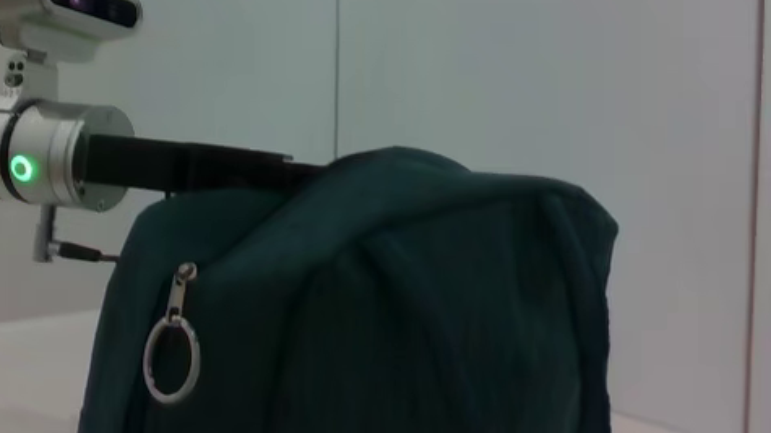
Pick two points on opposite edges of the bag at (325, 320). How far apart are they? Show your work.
Real span: about 20.3 cm
Endpoints: (101, 320), (606, 320)
Span in pixels = 606 - 101 = 505 px
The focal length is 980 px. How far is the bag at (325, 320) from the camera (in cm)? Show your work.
Depth = focal length * real span / span in pixels = 980 * 20.3 / 505 = 39.4 cm
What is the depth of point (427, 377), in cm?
36.6
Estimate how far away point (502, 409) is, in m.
0.369
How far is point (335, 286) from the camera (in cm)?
36.5
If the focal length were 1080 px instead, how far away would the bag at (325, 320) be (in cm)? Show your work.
Depth = focal length * real span / span in pixels = 1080 * 20.3 / 505 = 43.4 cm
